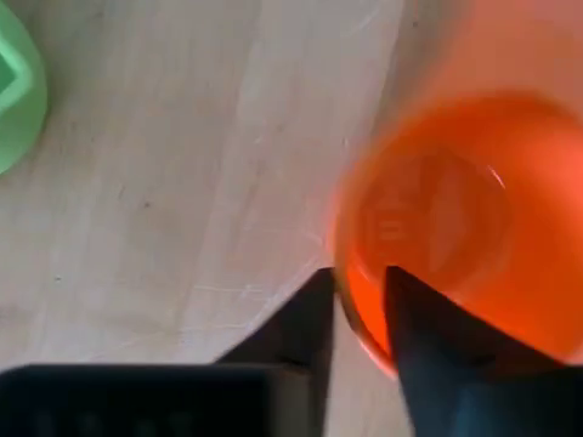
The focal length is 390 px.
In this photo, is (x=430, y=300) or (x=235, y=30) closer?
(x=430, y=300)

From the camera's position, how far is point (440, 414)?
6.5cm

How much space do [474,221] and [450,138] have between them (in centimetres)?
2.9

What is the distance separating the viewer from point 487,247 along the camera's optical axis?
0.129 m

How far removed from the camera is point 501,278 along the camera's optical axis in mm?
128

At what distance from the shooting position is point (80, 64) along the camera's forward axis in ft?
0.434

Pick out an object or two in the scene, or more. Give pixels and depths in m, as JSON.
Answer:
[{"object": "orange cup", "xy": [491, 231], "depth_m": 0.129}]

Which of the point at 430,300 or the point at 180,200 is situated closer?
the point at 430,300

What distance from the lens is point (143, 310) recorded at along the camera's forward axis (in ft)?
0.453

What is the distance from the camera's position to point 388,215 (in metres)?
0.128

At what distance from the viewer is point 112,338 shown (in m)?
0.138

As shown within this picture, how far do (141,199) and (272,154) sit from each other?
46 millimetres

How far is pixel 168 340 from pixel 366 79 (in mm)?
114

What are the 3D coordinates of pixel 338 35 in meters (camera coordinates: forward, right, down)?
(0.135, 0.016, -0.063)

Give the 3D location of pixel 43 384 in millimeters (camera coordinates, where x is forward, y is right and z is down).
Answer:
(36, -22, 15)

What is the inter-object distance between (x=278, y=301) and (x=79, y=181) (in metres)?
0.077

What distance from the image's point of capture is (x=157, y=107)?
0.440 feet
